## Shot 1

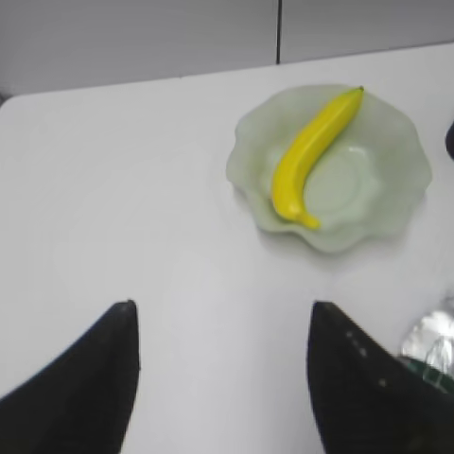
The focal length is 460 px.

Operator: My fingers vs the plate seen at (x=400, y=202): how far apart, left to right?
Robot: Probably 196 mm right.
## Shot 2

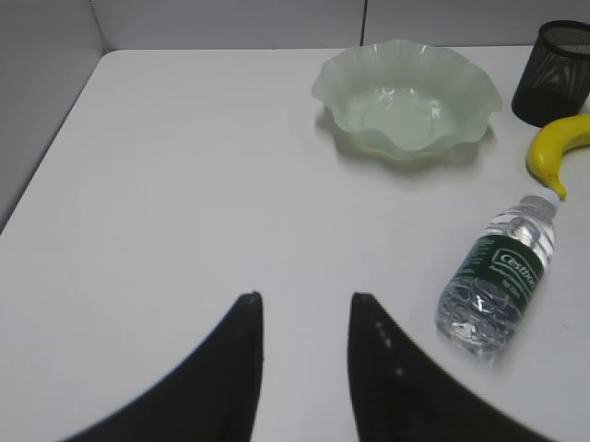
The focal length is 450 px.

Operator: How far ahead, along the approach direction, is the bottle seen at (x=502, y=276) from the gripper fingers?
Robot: I'd say 207 mm.
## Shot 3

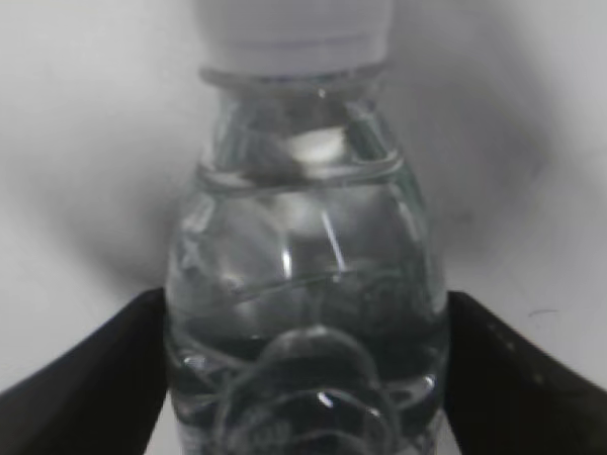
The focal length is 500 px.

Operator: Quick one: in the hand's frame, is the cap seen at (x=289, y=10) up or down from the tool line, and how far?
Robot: Go 71 mm up.
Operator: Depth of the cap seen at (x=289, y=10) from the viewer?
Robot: Close to 111 mm.
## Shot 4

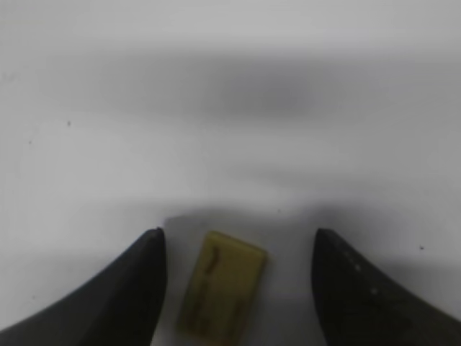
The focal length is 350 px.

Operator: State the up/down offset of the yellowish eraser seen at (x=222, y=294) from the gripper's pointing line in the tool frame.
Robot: You need 11 mm down.
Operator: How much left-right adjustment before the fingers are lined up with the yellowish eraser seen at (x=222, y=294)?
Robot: From here, 5 mm left.
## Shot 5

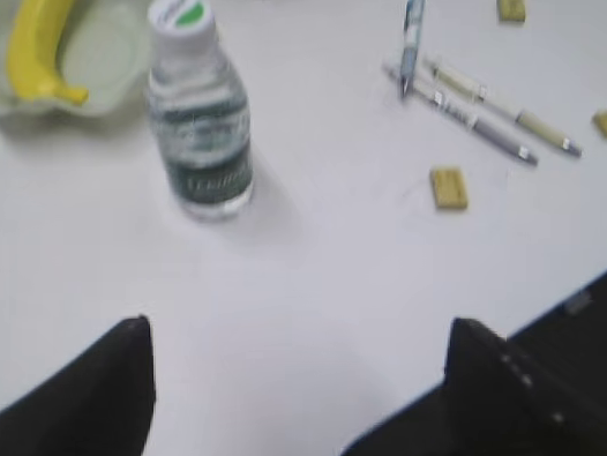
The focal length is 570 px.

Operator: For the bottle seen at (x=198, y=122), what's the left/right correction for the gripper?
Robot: Close to 50 mm left.
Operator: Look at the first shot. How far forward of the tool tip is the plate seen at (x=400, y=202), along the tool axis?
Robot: I'd say 365 mm.
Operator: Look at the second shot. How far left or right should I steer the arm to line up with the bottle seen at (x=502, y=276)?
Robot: 156 mm right, approximately.
